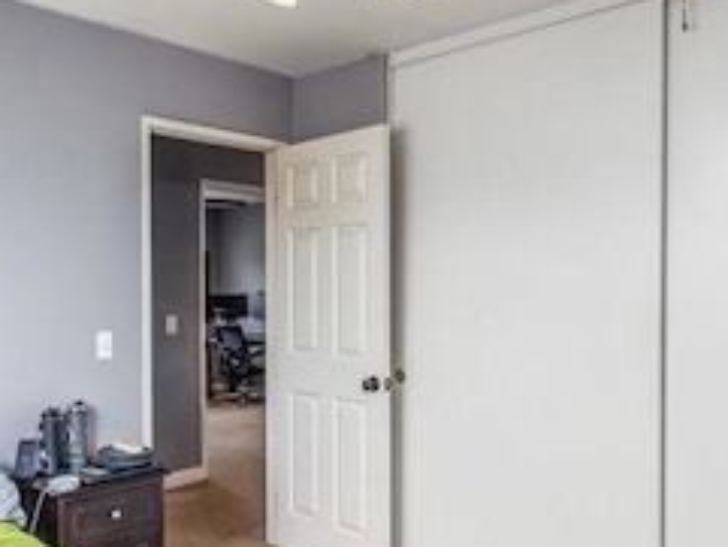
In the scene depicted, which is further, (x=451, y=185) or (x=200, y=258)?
(x=200, y=258)

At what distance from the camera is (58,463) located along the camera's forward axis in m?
2.67

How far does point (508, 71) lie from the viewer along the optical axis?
10.4ft

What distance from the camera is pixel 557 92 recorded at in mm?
3031

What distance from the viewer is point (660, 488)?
2.72 m

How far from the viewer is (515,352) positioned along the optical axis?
310 centimetres

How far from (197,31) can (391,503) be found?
224 centimetres

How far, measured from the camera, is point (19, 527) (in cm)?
236

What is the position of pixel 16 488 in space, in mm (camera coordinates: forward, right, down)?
(2503, -1210, 746)

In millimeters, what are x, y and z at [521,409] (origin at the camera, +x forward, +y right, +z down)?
(3078, 632, 564)

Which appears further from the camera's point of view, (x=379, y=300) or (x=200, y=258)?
(x=200, y=258)

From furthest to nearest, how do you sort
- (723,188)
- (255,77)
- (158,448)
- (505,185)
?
1. (158,448)
2. (255,77)
3. (505,185)
4. (723,188)

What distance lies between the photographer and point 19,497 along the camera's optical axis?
8.21 ft

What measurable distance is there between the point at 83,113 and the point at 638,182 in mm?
2181

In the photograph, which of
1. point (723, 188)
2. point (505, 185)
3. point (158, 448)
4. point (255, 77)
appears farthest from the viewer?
point (158, 448)

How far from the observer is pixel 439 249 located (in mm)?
3366

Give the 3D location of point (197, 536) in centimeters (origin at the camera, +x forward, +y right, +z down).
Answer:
(394, -91, 143)

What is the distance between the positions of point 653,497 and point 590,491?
236mm

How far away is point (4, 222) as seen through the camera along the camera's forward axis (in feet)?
9.18

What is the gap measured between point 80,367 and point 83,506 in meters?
0.67

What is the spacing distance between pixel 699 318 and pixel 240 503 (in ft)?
9.87

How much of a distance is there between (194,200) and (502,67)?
2.77 metres

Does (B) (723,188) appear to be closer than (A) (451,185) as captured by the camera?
Yes
